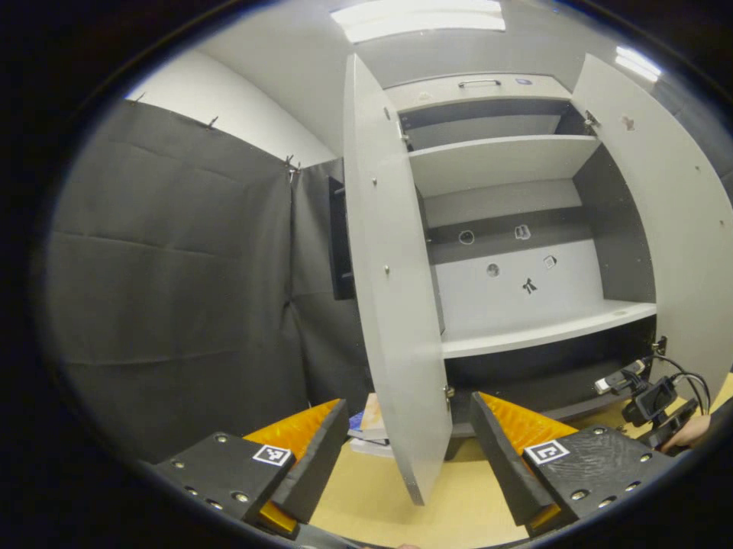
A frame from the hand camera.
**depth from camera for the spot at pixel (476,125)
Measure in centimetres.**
51.9 cm.

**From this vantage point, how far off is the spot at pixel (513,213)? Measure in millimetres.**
554 mm.

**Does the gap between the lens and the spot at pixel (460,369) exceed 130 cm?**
No.

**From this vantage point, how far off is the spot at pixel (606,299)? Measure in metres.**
0.416 m.

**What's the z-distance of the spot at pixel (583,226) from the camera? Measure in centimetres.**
48.0 cm.

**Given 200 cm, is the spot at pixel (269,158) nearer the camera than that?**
Yes.

